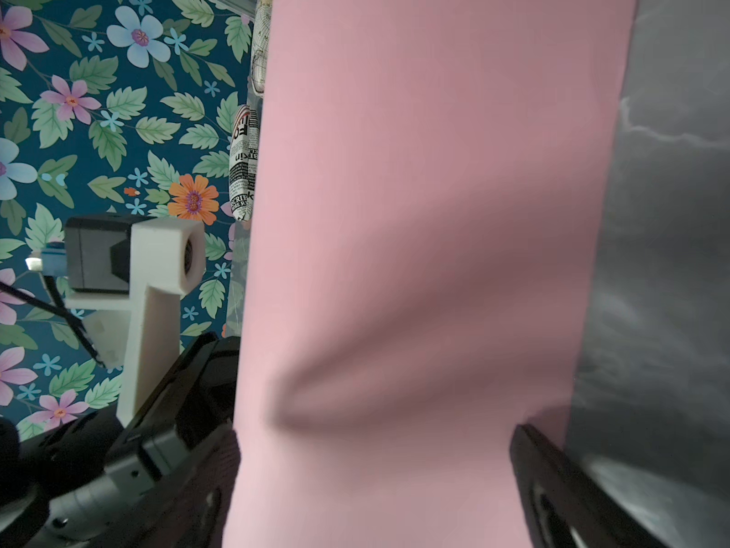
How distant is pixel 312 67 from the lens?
3.62 inches

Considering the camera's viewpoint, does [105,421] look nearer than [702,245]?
No

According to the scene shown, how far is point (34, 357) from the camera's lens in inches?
21.12

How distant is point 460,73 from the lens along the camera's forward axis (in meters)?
0.083

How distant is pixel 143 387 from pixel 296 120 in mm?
133

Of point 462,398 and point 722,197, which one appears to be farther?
point 462,398

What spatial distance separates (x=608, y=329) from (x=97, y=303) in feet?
0.610

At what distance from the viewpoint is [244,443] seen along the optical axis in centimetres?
11.1

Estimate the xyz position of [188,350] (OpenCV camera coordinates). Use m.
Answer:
(-0.104, 0.042, 0.183)

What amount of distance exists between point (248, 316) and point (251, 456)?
0.046 m

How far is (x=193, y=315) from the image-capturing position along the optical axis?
0.664 m

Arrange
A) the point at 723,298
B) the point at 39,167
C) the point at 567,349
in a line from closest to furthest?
the point at 723,298
the point at 567,349
the point at 39,167

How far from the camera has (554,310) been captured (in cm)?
9.1

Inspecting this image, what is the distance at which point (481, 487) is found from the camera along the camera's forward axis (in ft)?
0.322

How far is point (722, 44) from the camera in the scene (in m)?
0.068

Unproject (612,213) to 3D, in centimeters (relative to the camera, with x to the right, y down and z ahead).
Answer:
(6.8, -1.6, 8.4)

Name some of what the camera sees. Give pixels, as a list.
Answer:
- paper (426, 190)

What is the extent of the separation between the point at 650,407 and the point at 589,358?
1.6cm
